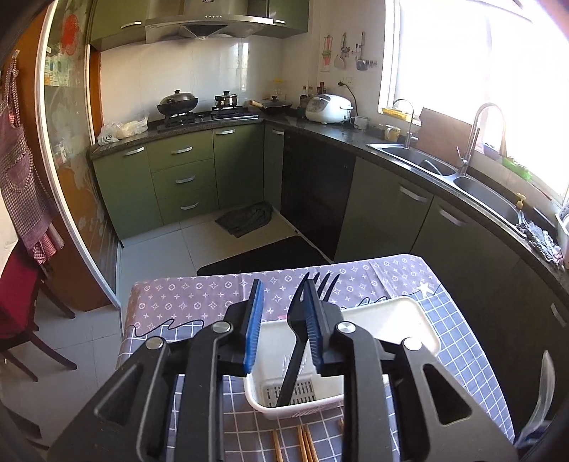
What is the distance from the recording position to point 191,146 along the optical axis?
1.319 m

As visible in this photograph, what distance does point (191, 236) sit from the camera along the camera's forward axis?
5.186ft

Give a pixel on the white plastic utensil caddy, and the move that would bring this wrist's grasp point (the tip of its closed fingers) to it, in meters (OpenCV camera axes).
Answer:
(419, 330), offset (0.113, 0.046, 0.011)

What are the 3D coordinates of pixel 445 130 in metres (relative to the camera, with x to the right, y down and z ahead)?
(0.918, -0.578, 0.882)

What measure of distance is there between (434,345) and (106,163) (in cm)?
165.1

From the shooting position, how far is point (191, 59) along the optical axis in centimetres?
131.2

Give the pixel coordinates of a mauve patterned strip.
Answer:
(200, 299)

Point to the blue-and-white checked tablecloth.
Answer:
[459,352]

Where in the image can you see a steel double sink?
(448, 173)

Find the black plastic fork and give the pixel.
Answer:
(298, 334)

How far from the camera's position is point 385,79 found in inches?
43.79

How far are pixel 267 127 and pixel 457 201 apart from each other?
1334 millimetres

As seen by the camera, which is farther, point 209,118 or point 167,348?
point 209,118

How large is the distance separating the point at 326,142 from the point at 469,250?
0.831m

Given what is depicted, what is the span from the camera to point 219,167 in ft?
5.033

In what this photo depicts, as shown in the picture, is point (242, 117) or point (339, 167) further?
point (242, 117)

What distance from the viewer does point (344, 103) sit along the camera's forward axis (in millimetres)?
1304

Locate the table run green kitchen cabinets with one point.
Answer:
(184, 173)

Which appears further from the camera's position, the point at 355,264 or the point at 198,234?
the point at 198,234

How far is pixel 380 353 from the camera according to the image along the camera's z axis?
2.54 inches

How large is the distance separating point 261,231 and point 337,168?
0.832 m

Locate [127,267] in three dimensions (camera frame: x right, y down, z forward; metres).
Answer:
(-1.113, 0.249, 1.275)

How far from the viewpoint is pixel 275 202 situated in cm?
176.5
